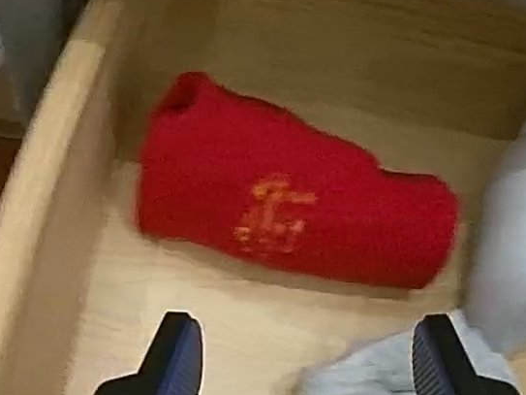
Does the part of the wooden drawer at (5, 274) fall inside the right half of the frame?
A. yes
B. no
B
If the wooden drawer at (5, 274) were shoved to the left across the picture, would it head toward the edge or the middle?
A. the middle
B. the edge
B
